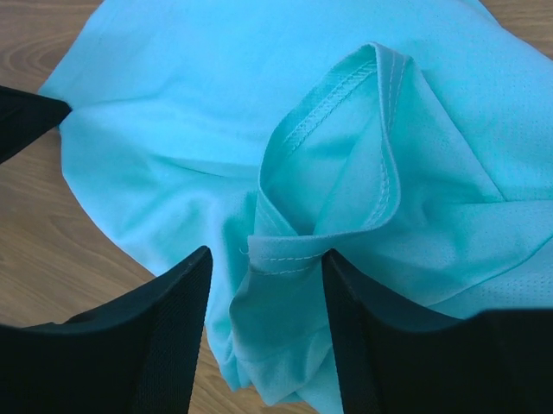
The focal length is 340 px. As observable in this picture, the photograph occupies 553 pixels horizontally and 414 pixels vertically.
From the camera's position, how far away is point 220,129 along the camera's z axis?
21.0 centimetres

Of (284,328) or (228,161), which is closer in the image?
(284,328)

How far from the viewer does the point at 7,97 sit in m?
0.24

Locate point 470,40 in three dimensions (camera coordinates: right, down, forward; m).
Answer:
(0.081, -0.071, 0.142)

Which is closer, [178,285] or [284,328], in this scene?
[178,285]

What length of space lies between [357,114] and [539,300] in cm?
10.0

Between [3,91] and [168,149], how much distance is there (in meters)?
0.13

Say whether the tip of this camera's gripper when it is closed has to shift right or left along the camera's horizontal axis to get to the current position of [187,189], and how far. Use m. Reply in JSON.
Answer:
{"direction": "left", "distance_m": 0.046}

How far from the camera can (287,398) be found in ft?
0.62

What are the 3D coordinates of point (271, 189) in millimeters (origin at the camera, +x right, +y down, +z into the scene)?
(-4, -10, 177)

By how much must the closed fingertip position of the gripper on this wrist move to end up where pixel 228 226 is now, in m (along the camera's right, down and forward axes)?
(-0.021, -0.010, 0.033)

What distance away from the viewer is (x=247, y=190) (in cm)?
18.1

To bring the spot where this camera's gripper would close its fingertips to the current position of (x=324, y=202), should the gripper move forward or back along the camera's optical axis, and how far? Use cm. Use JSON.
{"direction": "forward", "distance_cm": 2.0}

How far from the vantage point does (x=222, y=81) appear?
213mm

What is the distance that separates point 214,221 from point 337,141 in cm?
7.6

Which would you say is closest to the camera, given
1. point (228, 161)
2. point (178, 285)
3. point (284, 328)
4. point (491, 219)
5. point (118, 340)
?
point (118, 340)

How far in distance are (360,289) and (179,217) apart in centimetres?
13.0

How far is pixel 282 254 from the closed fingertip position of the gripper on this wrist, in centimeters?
1.5

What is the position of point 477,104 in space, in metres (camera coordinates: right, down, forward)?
(0.082, -0.043, 0.139)

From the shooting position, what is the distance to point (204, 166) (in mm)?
216

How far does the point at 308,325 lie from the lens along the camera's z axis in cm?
16.4

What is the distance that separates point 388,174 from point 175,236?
12.5cm

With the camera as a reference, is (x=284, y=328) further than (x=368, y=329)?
Yes

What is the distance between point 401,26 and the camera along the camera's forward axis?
15.8 cm

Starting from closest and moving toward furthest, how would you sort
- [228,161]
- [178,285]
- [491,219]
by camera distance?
[178,285] < [491,219] < [228,161]

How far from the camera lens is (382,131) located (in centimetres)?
14.5

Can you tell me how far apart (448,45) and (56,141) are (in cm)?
32.6
